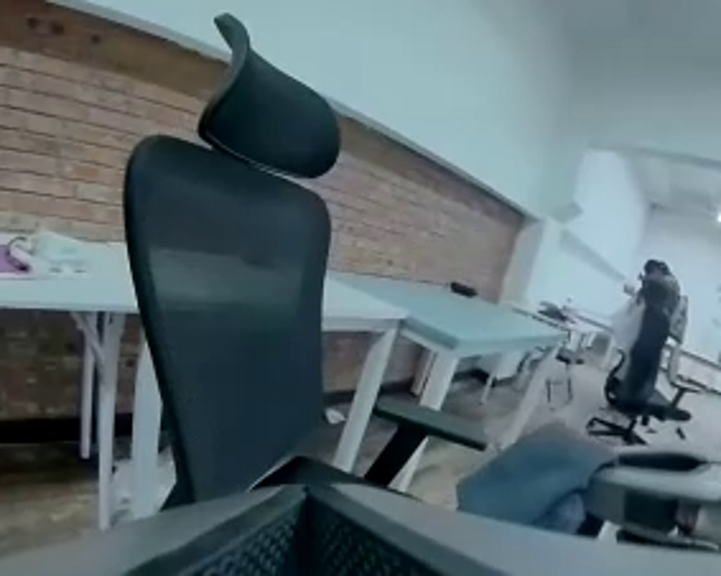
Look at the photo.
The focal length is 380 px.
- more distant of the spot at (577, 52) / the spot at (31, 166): the spot at (577, 52)
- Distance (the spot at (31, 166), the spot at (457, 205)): 2.08 meters
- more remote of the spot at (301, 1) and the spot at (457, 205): the spot at (457, 205)
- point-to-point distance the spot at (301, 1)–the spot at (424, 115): 0.76 meters
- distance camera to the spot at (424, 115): 1.68 meters
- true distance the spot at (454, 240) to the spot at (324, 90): 1.34 meters
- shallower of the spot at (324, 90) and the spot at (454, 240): the spot at (324, 90)
